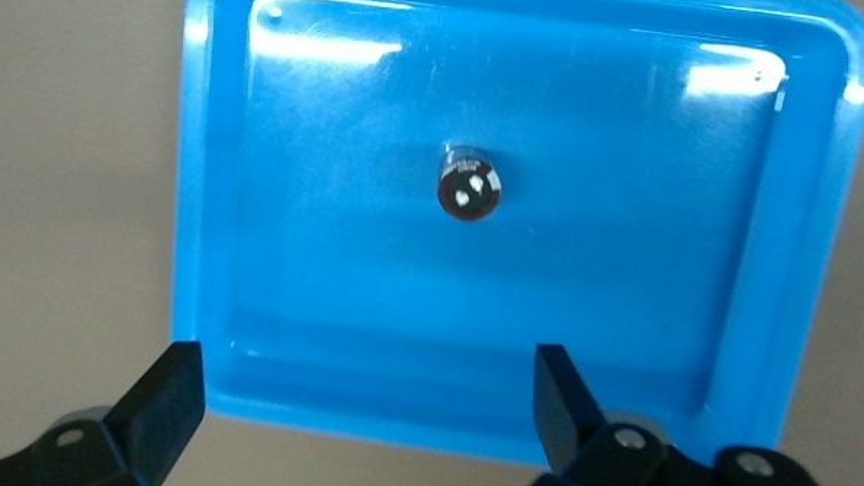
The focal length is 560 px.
| distance from fingertips to the blue tray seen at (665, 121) | 22.0 centimeters |
